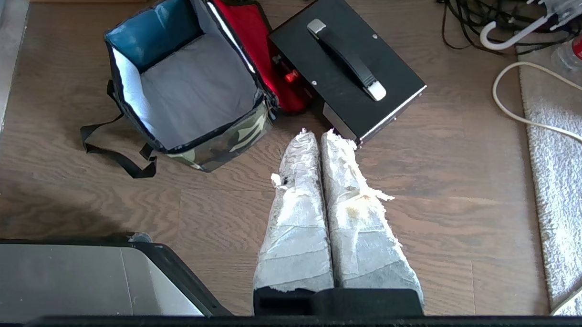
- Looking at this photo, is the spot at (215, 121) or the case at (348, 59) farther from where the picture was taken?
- The spot at (215, 121)
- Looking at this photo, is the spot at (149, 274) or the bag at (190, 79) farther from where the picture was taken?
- The bag at (190, 79)
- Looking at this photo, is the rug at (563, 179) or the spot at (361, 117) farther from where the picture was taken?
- The rug at (563, 179)
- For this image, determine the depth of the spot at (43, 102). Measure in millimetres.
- 719 mm
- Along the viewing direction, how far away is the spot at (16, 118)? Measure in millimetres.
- 712 mm
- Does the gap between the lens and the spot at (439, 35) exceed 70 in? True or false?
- False
